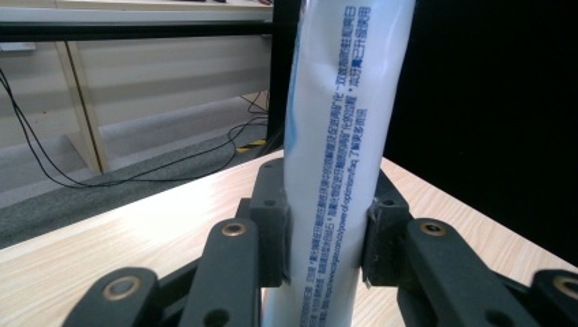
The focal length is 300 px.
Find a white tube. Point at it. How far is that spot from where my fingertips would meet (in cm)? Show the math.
Where the fingertips would meet: at (314, 183), depth ≈ 11.4 cm
White tube: at (353, 30), depth ≈ 6.3 cm
Ahead = object depth - fingertip depth = 6.3 - 11.4 = -5.1 cm
Right of the fingertips ≈ 0.4 cm
Down from the fingertips ≈ -3.6 cm
Total distance = sqrt(ahead^2 + right^2 + down^2) = sqrt((-5.1)^2 + 0.4^2 + (-3.6)^2) = 6.3 cm
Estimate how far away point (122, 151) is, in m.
1.66
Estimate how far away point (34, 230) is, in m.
1.17
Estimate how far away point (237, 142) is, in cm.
198.3
